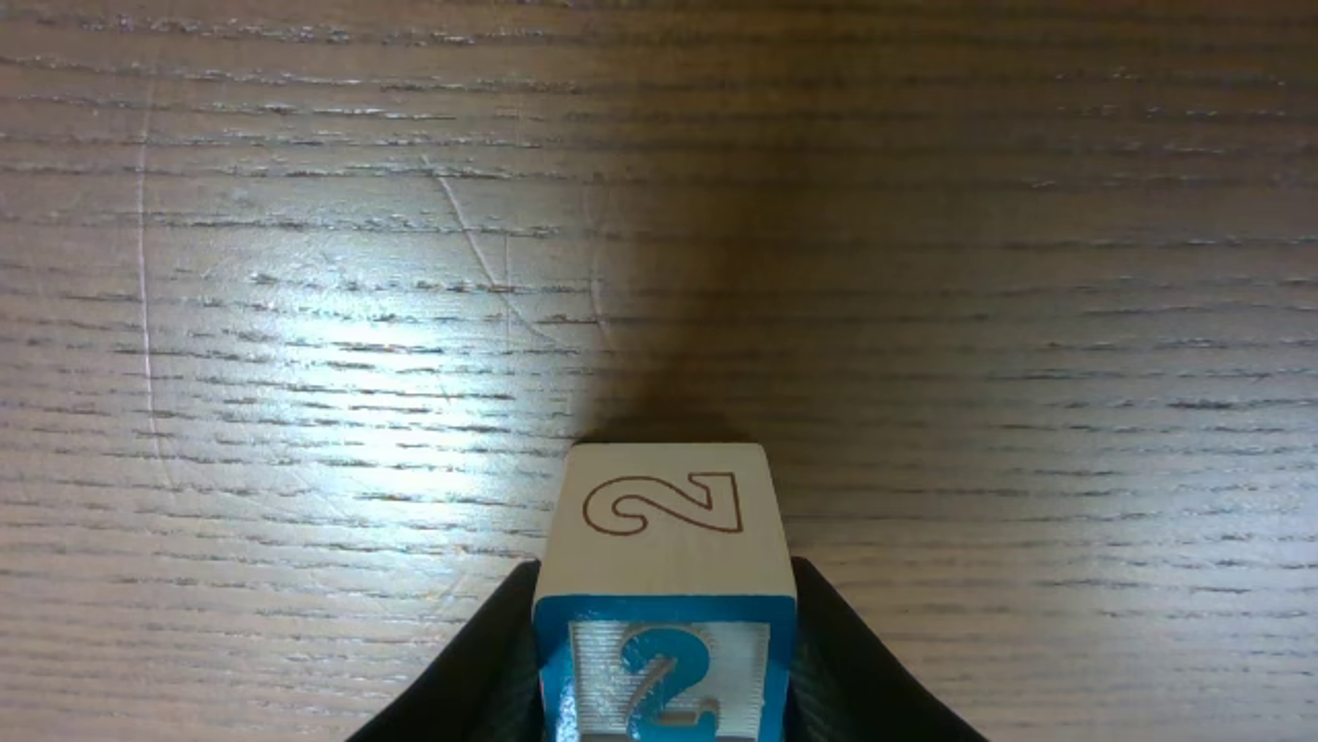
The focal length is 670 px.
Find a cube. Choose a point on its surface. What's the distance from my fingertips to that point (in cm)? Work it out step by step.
Where the fingertips would meet: at (651, 613), depth ≈ 9.5 cm
Cube: at (666, 588), depth ≈ 7.3 cm
Forward = object depth - fingertip depth = 7.3 - 9.5 = -2.2 cm
Right of the fingertips ≈ 0.2 cm
Down from the fingertips ≈ -1.1 cm
Distance = √(forward² + right² + down²) = √((-2.2)² + 0.2² + (-1.1)²) = 2.5 cm
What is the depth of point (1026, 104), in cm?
7.7
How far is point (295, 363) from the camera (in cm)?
9.5
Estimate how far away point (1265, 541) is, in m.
0.11
